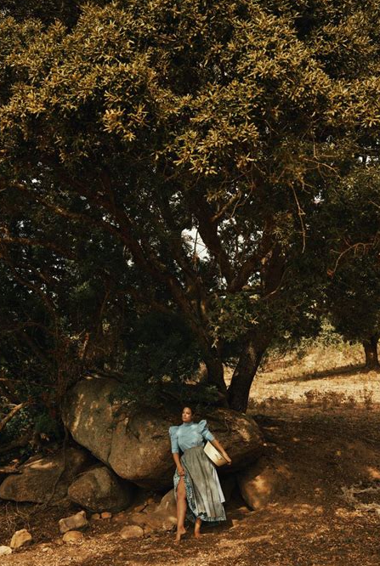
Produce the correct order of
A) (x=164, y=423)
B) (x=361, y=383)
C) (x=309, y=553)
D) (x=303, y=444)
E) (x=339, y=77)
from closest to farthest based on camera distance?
(x=309, y=553)
(x=339, y=77)
(x=164, y=423)
(x=303, y=444)
(x=361, y=383)

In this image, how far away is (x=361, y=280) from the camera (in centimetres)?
1013

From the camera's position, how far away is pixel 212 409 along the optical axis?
9025mm

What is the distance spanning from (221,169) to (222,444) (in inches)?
180

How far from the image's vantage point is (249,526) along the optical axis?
7.39 m

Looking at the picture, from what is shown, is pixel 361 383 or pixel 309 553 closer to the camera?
pixel 309 553

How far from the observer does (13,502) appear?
9.37 metres

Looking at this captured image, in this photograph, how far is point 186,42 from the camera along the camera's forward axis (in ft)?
22.5

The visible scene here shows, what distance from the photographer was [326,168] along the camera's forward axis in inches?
275

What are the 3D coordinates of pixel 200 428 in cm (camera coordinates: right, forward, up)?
(15, 759, -218)

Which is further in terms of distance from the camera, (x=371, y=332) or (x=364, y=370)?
(x=364, y=370)

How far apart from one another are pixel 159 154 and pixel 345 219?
2.72 metres

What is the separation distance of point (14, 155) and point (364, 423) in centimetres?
1090

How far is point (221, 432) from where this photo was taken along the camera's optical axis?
28.6 ft

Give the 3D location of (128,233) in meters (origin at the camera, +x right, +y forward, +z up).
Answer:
(-1.04, 8.70, 0.85)

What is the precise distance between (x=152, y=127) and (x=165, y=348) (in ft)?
12.0

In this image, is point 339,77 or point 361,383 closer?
point 339,77

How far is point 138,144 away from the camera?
6.85 m

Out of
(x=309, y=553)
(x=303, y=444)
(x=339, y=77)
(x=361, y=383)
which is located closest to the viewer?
(x=309, y=553)

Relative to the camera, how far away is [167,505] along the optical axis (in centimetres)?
818

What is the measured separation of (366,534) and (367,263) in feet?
13.6

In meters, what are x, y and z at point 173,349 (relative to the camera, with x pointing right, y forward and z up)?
(-0.27, 8.64, -1.13)

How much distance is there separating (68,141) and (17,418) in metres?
6.55
